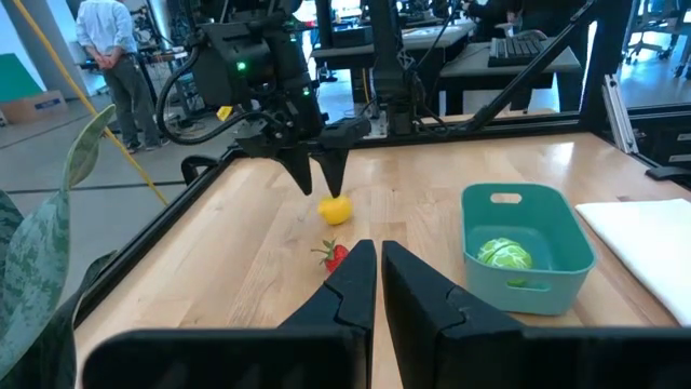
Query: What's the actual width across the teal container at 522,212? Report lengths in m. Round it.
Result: roughly 0.13 meters
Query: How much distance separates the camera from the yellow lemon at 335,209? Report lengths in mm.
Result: Somewhere near 462 millimeters.
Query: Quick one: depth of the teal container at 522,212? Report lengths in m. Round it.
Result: Its depth is about 0.41 meters.
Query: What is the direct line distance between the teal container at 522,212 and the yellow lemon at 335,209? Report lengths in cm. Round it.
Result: 23 centimeters
